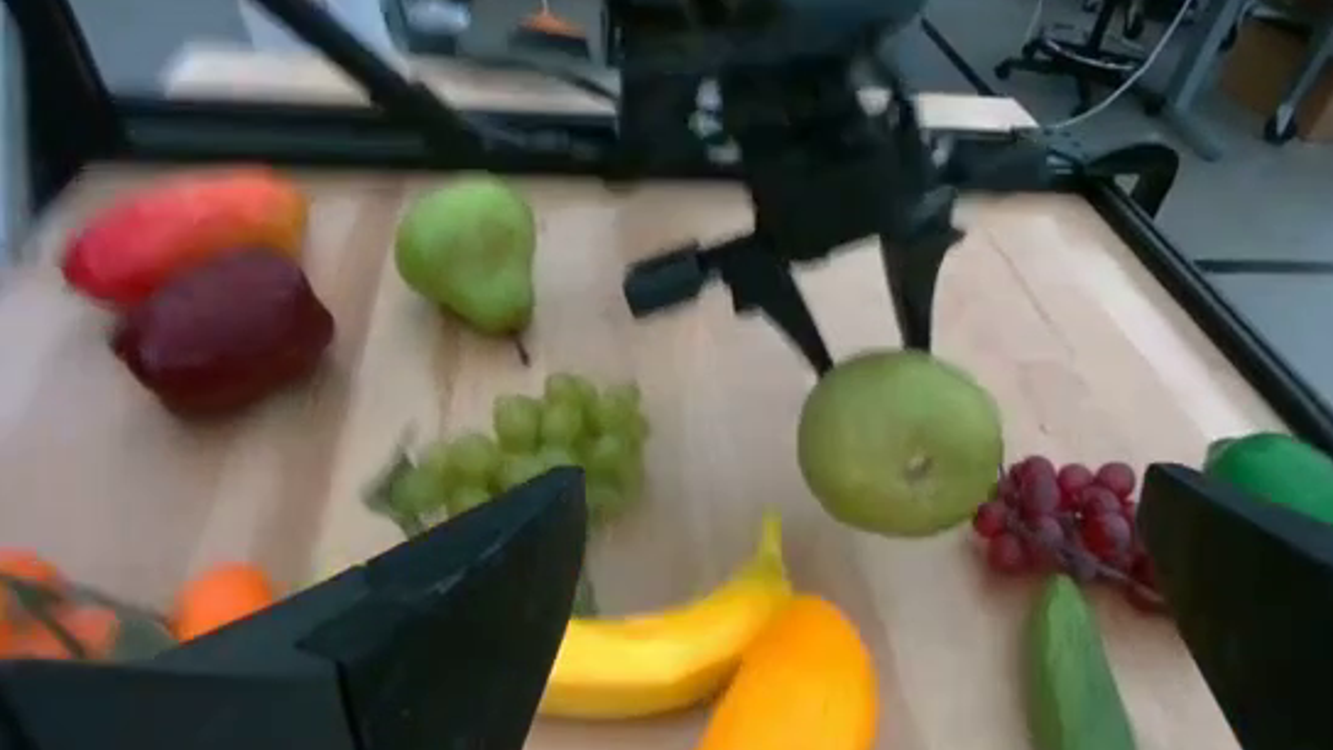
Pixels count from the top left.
Which horizontal direction in the frame leads the green round fruit at x=898, y=427 to the pear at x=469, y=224?
Answer:
Left
Which horizontal direction does the pear take toward the dark red fruit at x=1116, y=476 in this image, right or left?
Answer:
Right
Is the green round fruit at x=898, y=427 thinner than 0.2 meters across? Yes or no?
Answer:
Yes
Is the pear narrow enough to fit in a gripper that opens to 0.13 meters? Yes or no?
Answer:
Yes
